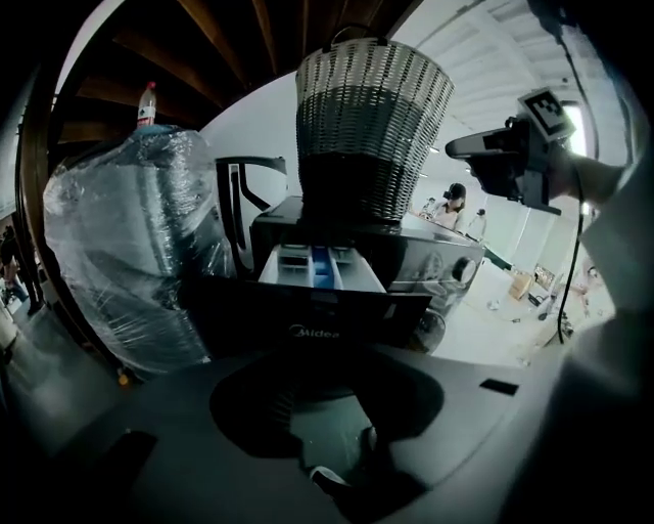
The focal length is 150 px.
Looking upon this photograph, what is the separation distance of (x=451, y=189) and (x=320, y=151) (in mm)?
1571

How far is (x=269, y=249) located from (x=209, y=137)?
175.1cm

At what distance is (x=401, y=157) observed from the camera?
0.287 metres

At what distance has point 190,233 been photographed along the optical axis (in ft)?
1.265

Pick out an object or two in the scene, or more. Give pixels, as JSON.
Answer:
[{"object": "drawer", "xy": [322, 269]}]

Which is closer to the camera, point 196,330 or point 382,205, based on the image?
point 382,205

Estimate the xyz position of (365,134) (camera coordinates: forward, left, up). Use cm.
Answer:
(25.9, -8.1, 26.7)

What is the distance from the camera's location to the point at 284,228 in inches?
9.26

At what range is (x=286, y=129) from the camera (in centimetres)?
111.5

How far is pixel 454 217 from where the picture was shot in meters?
1.247

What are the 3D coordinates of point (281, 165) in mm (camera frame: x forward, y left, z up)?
(1004, 330, 727)

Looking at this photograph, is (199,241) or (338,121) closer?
(338,121)

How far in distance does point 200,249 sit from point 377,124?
24.61 inches

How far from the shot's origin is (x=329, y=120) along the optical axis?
0.856 feet

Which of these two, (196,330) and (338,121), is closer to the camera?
(338,121)

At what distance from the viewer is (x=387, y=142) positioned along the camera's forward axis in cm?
26.6

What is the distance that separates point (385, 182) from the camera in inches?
12.32

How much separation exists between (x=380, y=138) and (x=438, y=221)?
5.041ft
